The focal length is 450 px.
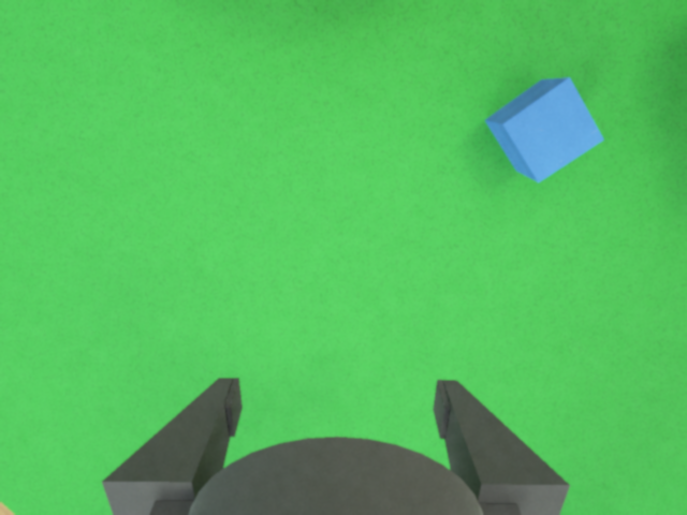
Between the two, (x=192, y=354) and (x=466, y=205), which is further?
(x=192, y=354)

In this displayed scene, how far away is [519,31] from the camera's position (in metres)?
0.215

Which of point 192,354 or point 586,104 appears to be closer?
point 586,104

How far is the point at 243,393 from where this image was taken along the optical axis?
293 millimetres

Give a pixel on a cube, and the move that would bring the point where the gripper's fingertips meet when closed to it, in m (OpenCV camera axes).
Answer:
(544, 128), offset (0.091, -0.107, 0.034)

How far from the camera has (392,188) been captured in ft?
0.798

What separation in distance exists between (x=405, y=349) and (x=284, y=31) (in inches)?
7.39

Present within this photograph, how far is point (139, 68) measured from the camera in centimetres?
22.7

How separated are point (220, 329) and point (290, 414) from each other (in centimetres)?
7.4

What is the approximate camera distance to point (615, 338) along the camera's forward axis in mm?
269

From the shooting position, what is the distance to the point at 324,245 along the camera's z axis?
256 millimetres

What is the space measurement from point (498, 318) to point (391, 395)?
0.083 meters

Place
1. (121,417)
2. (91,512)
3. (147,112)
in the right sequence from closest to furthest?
(147,112) → (121,417) → (91,512)

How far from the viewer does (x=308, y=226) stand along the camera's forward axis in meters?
0.253

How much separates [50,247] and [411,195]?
8.26 inches

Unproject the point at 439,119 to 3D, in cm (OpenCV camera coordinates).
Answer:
(4.9, -7.0, 23.0)

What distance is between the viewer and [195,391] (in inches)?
11.59

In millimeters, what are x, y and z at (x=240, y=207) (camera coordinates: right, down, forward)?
(-57, -28, 250)
